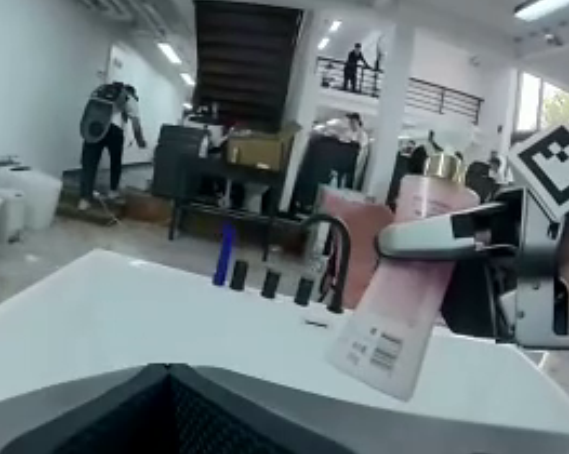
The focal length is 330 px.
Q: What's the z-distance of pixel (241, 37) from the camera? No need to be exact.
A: 395 cm
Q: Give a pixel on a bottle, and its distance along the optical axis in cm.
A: (405, 292), 27 cm
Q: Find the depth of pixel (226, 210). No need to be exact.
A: 336 cm
